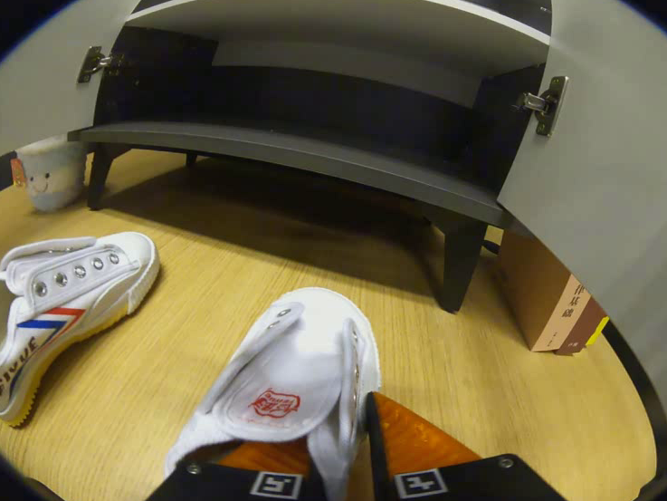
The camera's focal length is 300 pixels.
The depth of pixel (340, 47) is 38 centimeters.
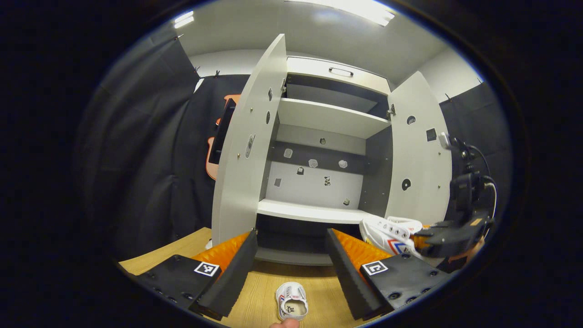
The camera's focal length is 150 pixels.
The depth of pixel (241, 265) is 8 centimeters.
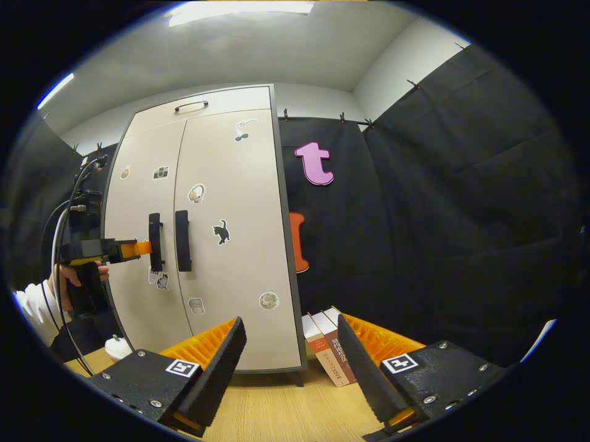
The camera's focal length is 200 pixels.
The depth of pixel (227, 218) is 41 centimeters.
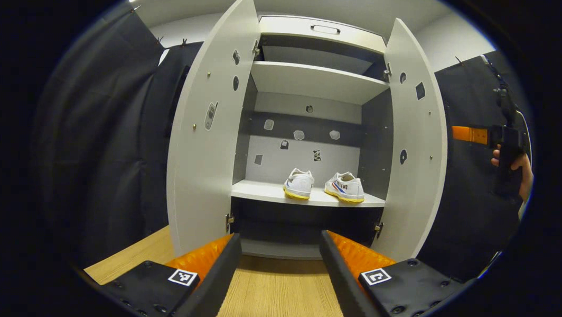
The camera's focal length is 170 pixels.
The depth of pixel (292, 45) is 50 centimeters.
